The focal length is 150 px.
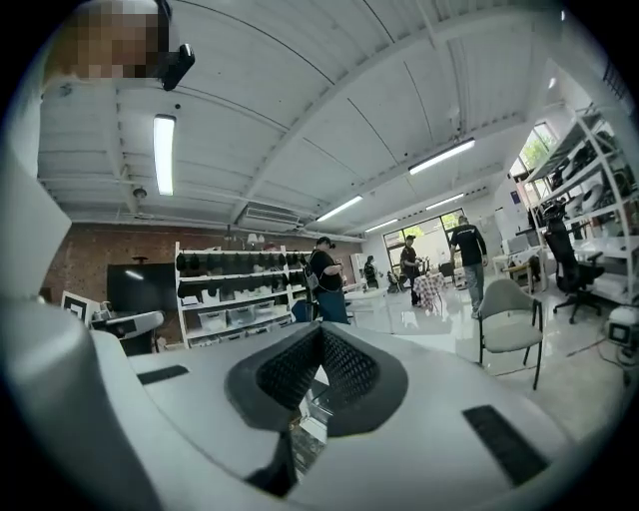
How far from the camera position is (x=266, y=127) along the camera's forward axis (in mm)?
1479

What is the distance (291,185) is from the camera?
9.153ft

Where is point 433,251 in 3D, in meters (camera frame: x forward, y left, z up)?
(4.794, -4.087, -0.046)

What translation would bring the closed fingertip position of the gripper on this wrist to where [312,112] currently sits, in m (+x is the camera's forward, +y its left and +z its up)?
(1.213, 0.102, 1.566)

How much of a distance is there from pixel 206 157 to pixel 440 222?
6.66m

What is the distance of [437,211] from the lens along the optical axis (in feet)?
15.10

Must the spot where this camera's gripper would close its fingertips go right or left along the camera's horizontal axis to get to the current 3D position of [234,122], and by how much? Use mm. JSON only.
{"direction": "left", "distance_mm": 1003}

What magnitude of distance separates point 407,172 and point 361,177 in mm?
923

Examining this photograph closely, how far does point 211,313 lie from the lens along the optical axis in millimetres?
1991

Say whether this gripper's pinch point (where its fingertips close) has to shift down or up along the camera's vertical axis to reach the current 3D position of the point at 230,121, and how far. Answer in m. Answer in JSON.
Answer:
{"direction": "up", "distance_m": 1.523}

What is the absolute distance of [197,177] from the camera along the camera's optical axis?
1890 mm

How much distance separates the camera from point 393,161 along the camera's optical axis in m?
2.48

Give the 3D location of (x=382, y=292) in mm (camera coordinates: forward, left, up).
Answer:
(2250, -965, -685)

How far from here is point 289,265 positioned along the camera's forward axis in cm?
342.6

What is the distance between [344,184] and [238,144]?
218.1cm

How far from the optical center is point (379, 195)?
3720 millimetres

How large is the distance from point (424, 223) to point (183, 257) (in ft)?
22.63

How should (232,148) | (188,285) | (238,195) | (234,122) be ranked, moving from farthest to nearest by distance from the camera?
(238,195) → (188,285) → (232,148) → (234,122)

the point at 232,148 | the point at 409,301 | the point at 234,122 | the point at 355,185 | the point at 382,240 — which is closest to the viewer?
the point at 234,122

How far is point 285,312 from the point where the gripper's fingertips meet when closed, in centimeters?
330.4

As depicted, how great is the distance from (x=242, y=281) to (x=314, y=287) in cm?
144.1

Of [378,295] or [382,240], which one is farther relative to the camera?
[382,240]

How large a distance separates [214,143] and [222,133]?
199mm

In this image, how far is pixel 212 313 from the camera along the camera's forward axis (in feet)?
6.56

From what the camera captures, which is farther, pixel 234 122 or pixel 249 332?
pixel 249 332

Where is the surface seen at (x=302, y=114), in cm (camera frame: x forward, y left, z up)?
(141.2, 23.4, 159.0)
